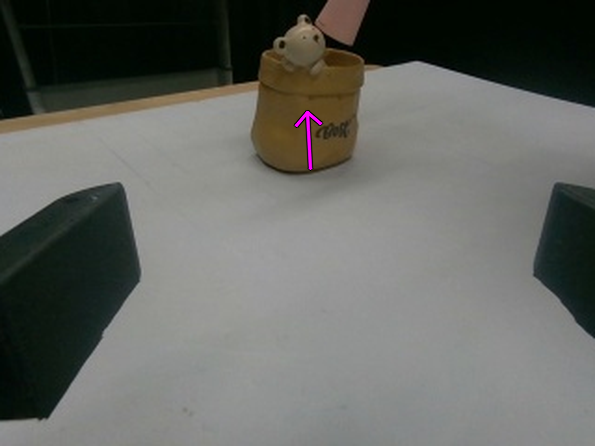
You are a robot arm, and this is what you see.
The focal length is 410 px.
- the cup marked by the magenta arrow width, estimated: 7.3 cm.
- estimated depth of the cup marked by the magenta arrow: 27.9 cm.
